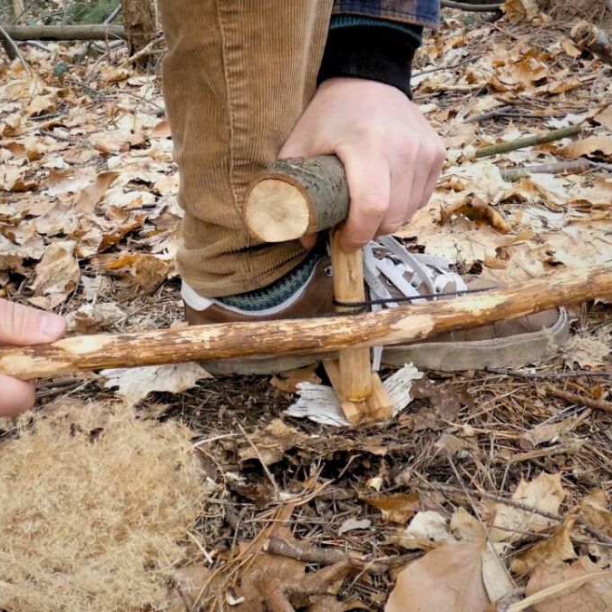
- Estimate how far from the lens the point at (130, 392) is. Measure in centimetres.
- Approximately 58 cm.
- Please report the distance between the lens and the shoe sole at pixel (425, 354). Measure in centimetres.
- Approximately 59 cm.
- Compute the depth of the wooden log at pixel (313, 326) in camera coordinates. Measure in centimetres.
- Approximately 49 cm.
- Not the pixel distance, the real one: how far is the shoe sole at pixel (425, 354) from the point at (208, 174)? Measure in centimetres.
- Approximately 23 cm.
- please estimate depth for the point at (208, 174)
Measure in centimetres.
- Approximately 54 cm.
- depth of the point at (376, 18)
Measure in centimetres.
- Approximately 53 cm.
